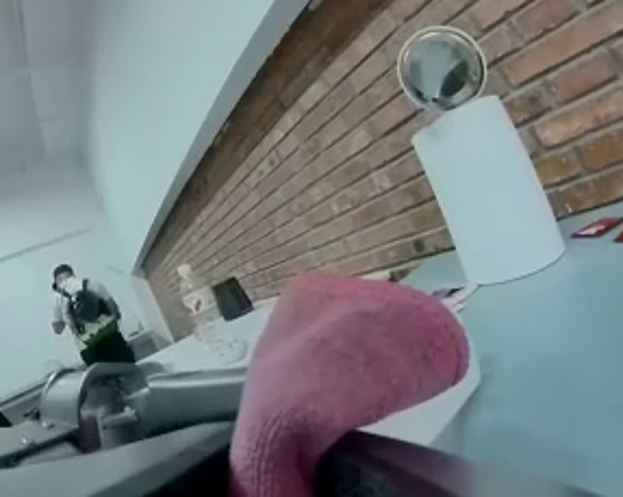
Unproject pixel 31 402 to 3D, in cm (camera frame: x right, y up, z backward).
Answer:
(-268.0, -148.0, -231.7)

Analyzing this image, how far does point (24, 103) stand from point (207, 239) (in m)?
2.54

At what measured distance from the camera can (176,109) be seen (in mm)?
1160

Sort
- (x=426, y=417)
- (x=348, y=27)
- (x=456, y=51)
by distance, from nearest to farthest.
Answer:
(x=426, y=417), (x=456, y=51), (x=348, y=27)

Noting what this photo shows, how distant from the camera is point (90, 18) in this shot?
1735 millimetres

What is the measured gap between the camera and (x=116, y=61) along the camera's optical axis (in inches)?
61.62

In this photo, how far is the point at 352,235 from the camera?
2.963 feet

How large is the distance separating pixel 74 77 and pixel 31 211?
171.2 centimetres

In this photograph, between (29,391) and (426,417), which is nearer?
(426,417)

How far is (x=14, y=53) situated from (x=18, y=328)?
8.705 feet

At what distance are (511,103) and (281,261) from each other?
0.89 m

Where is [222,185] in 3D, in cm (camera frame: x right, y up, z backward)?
(-38.0, 27.5, -136.6)

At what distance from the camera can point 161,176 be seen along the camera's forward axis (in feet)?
4.97

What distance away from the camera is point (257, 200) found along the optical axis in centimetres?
120.4

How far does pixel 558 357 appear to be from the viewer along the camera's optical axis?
190 mm

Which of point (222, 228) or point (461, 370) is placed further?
point (222, 228)

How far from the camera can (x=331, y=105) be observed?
0.81 metres

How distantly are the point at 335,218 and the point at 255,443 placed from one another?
873 mm

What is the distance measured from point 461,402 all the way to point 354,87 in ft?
2.38

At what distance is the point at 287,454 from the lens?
75mm

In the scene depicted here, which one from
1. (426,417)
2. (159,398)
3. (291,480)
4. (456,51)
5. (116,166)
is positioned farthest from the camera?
(116,166)

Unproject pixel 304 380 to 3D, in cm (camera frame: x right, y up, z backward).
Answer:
(-0.1, -3.6, -8.6)

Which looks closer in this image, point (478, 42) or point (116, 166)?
point (478, 42)
